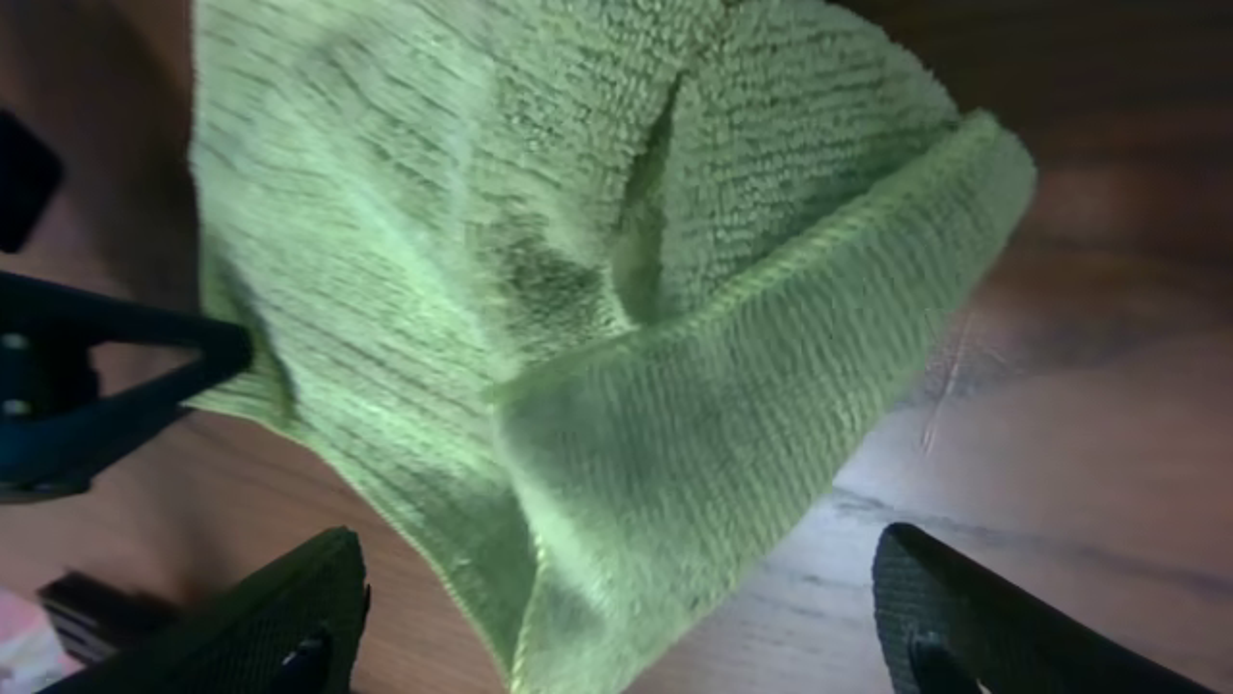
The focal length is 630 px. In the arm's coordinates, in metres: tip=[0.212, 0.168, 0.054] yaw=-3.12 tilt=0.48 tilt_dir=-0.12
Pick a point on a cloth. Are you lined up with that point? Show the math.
Cloth: pixel (605, 228)
Going straight down, the gripper lands at: (616, 565)
Offset right in the picture ≈ -0.020 m
Offset up in the picture ≈ 0.044 m
Picture right, in the arm's axes = (cos(yaw), sin(yaw)) = (cos(-3.12), sin(-3.12)) = (-1.000, -0.022)
Picture up, in the arm's axes = (-sin(yaw), cos(yaw)) = (0.022, -1.000)
Move = offset right * picture right + offset up * picture up = -0.020 * (-1.000, -0.022) + 0.044 * (0.022, -1.000) = (0.021, -0.044) m
Target = tip + move = (0.212, 0.168) + (0.021, -0.044) = (0.233, 0.124) m
Length of the move = sqrt(0.021^2 + (-0.044)^2) = 0.049 m
Lined up (within 0.02 m)? 0.049 >= 0.02, so no
